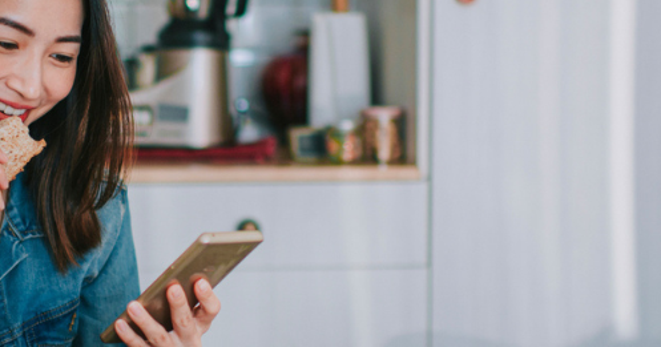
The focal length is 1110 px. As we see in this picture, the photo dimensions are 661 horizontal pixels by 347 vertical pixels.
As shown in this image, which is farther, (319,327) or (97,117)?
(319,327)

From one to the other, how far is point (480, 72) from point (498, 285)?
17.9 inches

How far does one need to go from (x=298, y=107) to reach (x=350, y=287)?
0.54 meters

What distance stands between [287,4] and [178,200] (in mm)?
787

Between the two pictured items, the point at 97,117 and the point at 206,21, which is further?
the point at 206,21

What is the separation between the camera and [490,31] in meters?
2.40

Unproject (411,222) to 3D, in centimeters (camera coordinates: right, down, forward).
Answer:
(17, 10, 240)

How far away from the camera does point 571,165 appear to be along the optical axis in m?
2.44

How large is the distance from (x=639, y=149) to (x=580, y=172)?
136 millimetres

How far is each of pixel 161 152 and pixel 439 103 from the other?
61 cm

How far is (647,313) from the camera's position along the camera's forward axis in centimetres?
249

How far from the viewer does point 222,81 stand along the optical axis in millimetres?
2506

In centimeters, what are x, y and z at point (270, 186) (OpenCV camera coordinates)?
(-13, 3, 233)

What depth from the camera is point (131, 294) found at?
153cm

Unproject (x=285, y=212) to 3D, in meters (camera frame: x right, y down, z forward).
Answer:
(-0.10, 0.08, 2.34)

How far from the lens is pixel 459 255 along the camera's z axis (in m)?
2.42

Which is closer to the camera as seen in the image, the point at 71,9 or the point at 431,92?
the point at 71,9

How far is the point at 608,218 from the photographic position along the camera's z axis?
2463mm

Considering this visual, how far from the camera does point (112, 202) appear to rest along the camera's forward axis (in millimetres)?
1540

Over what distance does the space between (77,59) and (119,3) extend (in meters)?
1.34

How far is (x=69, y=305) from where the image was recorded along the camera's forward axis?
1429 mm
